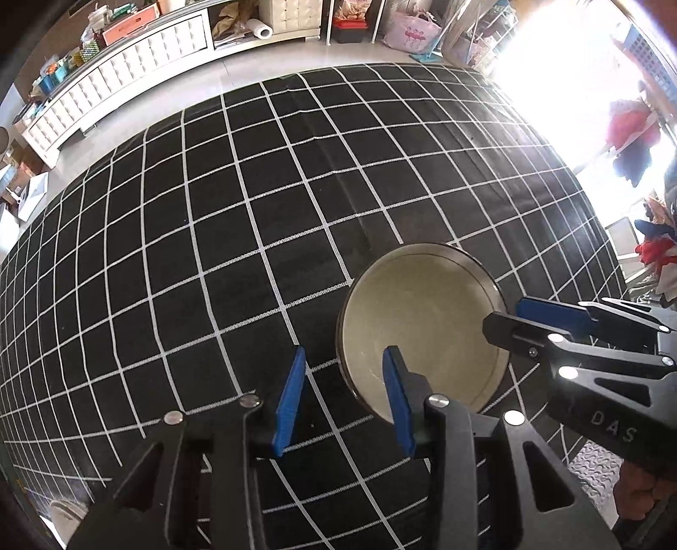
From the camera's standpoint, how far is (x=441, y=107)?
25.5 cm

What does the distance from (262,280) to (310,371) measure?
7.0 centimetres

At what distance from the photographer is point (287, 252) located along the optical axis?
7.16 inches

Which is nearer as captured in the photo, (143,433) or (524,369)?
(143,433)

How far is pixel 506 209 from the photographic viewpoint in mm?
220

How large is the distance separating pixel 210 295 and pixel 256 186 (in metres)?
0.095

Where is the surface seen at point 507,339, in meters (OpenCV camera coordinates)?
(0.086, 0.028, 0.113)

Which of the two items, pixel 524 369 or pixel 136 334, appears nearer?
pixel 136 334

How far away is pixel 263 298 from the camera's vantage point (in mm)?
171

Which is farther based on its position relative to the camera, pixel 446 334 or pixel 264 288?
pixel 264 288

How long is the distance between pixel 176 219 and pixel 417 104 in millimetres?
289

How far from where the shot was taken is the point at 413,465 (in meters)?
0.150

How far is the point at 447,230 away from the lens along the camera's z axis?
0.202 metres

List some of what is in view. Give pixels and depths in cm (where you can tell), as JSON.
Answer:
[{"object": "long white cabinet", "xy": [127, 85]}, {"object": "cream bowl", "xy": [423, 322], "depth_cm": 14.5}, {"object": "black checked tablecloth", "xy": [212, 254], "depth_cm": 17.5}]

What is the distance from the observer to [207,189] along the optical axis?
0.189 meters

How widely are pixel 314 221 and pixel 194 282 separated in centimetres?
10.1

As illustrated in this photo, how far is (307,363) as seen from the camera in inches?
6.42

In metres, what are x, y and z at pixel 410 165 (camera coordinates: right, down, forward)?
(0.062, -0.110, 0.217)
